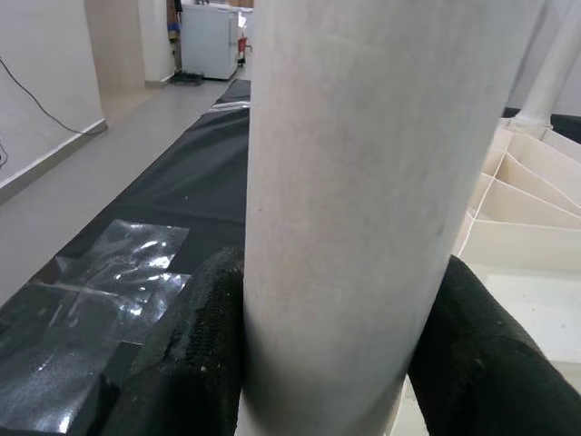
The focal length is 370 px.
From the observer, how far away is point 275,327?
64mm

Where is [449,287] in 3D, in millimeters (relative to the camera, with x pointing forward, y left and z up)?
(68, -29, -13)

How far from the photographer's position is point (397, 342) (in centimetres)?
6.3

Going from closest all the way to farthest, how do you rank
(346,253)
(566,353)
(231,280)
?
(346,253) < (231,280) < (566,353)

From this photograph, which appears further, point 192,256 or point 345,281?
point 192,256

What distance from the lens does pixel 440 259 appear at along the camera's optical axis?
6.1cm

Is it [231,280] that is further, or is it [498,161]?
[498,161]

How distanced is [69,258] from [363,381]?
1.397 ft

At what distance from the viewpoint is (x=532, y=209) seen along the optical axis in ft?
1.33

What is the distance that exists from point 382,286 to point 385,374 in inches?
0.82

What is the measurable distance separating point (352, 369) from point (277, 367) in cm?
1.4

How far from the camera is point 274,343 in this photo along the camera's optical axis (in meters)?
0.07

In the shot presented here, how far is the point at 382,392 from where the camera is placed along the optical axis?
69 millimetres

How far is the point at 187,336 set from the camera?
0.06m

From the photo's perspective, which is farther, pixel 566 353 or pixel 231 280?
pixel 566 353

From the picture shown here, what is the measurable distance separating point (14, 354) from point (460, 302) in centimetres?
35.6

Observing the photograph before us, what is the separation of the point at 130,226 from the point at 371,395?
0.46 metres

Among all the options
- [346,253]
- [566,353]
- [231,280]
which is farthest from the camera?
[566,353]

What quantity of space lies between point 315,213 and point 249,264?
1.9cm

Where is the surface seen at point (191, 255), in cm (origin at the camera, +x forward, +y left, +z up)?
(42.8, 11.6, -4.4)

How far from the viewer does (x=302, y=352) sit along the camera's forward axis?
0.06 metres

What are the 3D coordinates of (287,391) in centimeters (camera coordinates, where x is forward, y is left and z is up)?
(6.8, 0.1, -3.2)

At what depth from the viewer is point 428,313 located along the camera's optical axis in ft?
0.22
